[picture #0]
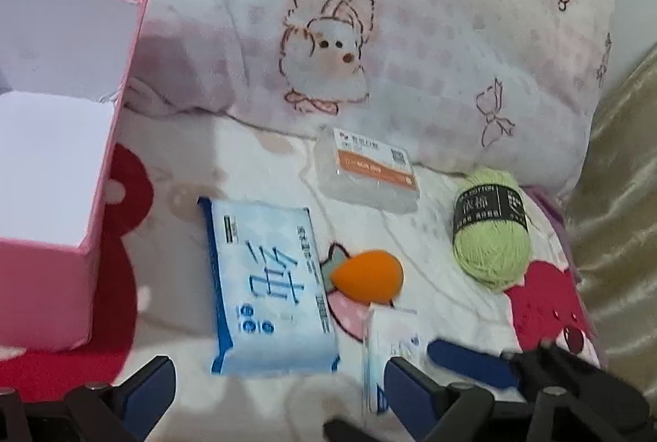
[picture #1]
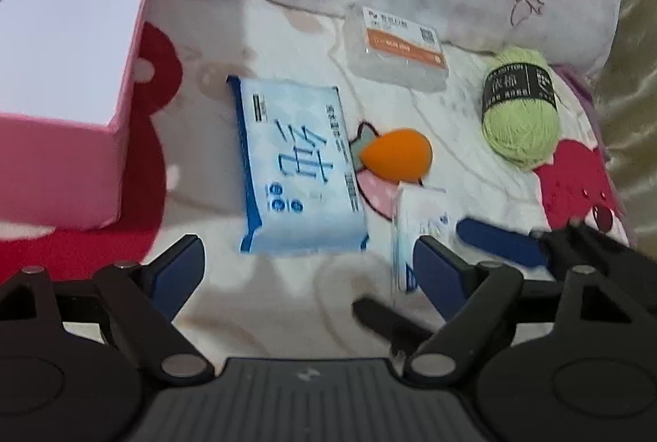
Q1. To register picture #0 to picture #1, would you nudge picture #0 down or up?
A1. up

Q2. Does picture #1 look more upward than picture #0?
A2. no

